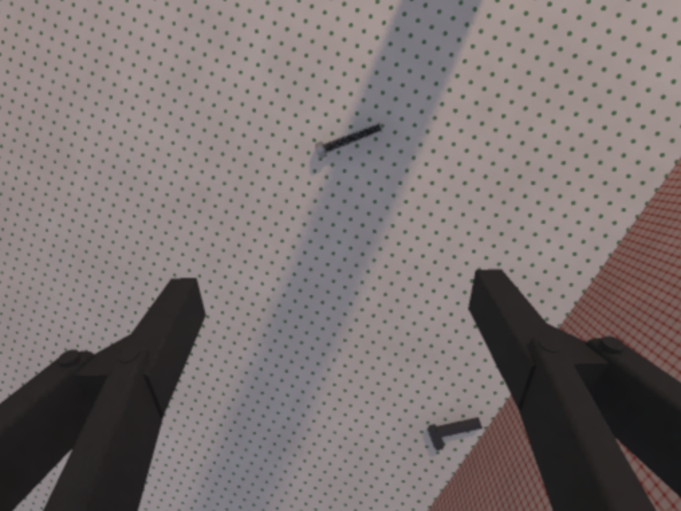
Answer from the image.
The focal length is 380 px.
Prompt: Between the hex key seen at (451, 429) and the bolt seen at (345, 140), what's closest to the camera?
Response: bolt

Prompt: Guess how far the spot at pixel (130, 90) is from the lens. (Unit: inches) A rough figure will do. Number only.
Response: 12

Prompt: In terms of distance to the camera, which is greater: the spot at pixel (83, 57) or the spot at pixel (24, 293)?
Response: spot at pixel (24, 293)

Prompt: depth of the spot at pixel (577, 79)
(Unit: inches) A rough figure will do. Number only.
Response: 10

